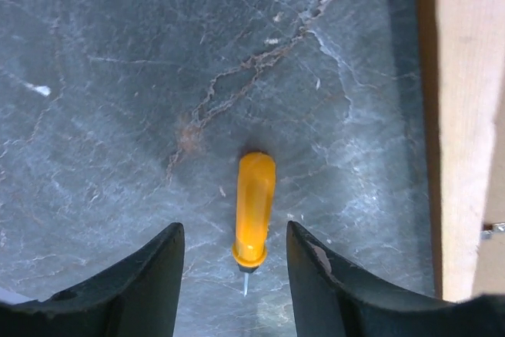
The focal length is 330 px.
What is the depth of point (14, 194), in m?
0.176
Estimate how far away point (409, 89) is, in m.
0.109
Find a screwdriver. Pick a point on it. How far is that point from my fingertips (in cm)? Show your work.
Where the fingertips would meet: pixel (234, 227), depth ≈ 14.9 cm
Screwdriver: pixel (256, 170), depth ≈ 13.3 cm
Ahead = object depth - fingertip depth = 13.3 - 14.9 = -1.6 cm
Right of the fingertips ≈ 0.9 cm
Down from the fingertips ≈ -2.4 cm
Distance = √(ahead² + right² + down²) = √((-1.6)² + 0.9² + (-2.4)²) = 3.0 cm
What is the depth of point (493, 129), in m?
0.095
